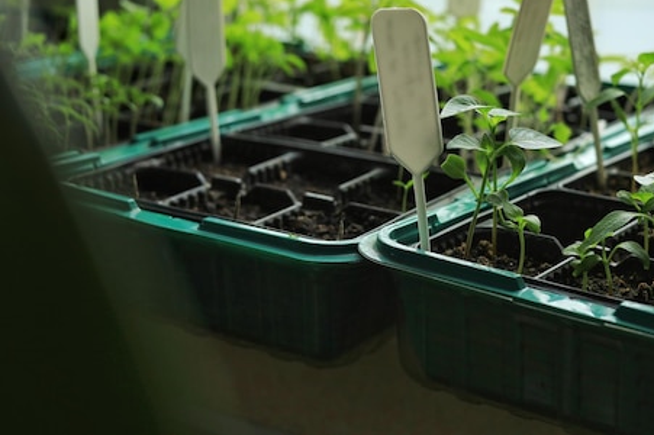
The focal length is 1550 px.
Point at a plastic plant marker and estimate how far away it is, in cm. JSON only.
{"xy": [409, 96], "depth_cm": 69.7}
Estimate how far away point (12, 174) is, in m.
0.339
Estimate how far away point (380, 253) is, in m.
0.716
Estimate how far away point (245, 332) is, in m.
0.763
